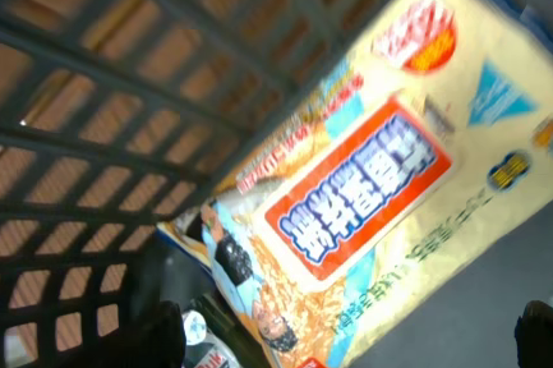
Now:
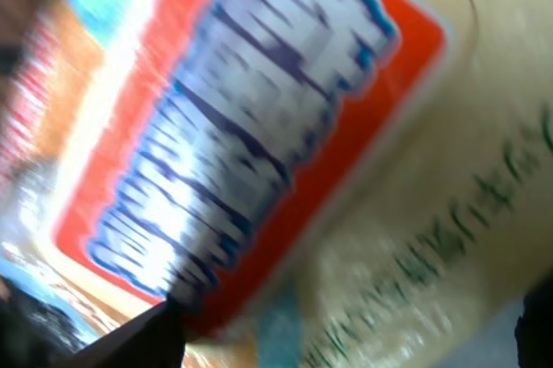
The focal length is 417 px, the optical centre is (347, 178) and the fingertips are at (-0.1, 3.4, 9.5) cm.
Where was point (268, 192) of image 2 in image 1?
[376, 206]
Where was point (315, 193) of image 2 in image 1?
[395, 209]
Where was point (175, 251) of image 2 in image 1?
[322, 228]
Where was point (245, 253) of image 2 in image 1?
[356, 232]
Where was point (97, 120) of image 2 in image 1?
[313, 165]
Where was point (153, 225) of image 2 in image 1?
[318, 214]
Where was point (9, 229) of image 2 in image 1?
[241, 206]
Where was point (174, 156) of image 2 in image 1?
[341, 185]
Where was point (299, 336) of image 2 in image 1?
[370, 276]
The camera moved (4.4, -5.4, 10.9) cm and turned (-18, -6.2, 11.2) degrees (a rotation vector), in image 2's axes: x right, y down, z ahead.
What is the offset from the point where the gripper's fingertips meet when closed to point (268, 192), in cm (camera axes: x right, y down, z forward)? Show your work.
Match in image 1: (376, 206)
Lens distortion: small
Corrected for the turn = (376, 206) rotated by (18, 6.2, -11.2) degrees = (415, 62)
Shift in x = 415 - 268 = 147 px
Pixels from centre = 415 - 347 = 68 px
Depth = (focal length * move right - pixels from centre * move ahead) / shift = (417 * 4.4 - 68 * 10.9) / 147 = (1834.8 - 741.2) / 147 = 1093.6 / 147 = 7.4 cm
Right of the camera = (x - centre x) * depth / focal length = (268 - 347) * 7.4 / 417 = -1.4 cm
Down from the camera = (y - centre y) * depth / focal length = (192 - 178) * 7.4 / 417 = 0.2 cm
From the fingertips = (right, down, depth) - fingertips = (-1.4, 0.2, 7.4) - (-0.1, 3.4, 9.5) = (-1.3, -3.2, -2.1) cm
Between the fingers? no
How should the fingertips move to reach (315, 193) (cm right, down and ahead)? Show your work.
Match in image 1: (395, 209)
Lens distortion: small
Corrected for the turn = (395, 209) rotated by (18, 6.2, -11.2) degrees = (436, 61)
Shift in y = 61 - 193 = -132 px
Pixels from centre = 61 - 178 = -117 px
Depth = (focal length * move down - pixels from centre * move ahead) / shift = (417 * (-5.4) - (-117) * 10.9) / (-132) = (-2251.8 - (-1275.3)) / (-132) = -976.5 / (-132) = 7.4 cm
Right of the camera = (x - centre x) * depth / focal length = (315 - 347) * 7.4 / 417 = -0.6 cm
Down from the camera = (y - centre y) * depth / focal length = (193 - 178) * 7.4 / 417 = 0.3 cm
From the fingertips = (right, down, depth) - fingertips = (-0.6, 0.3, 7.4) - (-0.1, 3.4, 9.5) = (-0.5, -3.1, -2.1) cm
Between the fingers? no
